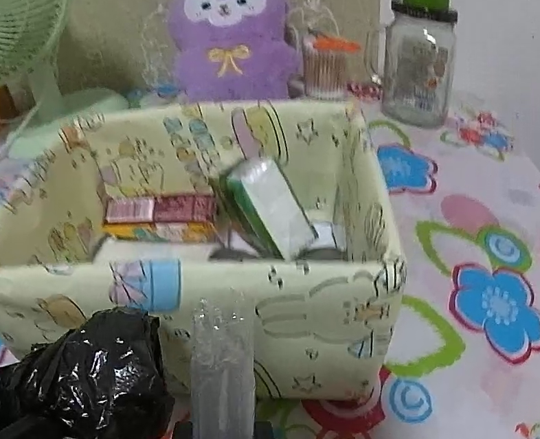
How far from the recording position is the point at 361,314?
0.508 ft

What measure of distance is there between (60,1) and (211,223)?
11.69 inches

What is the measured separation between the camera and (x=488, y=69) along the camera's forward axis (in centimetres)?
53.0

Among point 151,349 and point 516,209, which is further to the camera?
point 516,209

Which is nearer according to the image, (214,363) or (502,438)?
(214,363)

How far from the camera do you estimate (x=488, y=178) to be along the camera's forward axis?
380mm

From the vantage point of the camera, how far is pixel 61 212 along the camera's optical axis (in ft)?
0.798

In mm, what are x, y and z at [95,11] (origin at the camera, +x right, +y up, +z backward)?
(-228, 312, -516)

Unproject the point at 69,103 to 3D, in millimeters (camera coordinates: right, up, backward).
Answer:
(-262, 172, -520)

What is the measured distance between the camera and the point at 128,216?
0.250 metres

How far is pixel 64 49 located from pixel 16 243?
47.8cm

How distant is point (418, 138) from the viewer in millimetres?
436

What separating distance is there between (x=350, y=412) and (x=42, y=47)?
0.431 m

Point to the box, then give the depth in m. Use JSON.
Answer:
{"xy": [183, 284], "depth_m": 0.146}

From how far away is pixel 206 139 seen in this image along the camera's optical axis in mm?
274

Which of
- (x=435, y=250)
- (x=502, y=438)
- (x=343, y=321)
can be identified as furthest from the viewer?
(x=435, y=250)

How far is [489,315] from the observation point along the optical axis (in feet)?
0.814

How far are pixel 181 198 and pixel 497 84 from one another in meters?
0.524
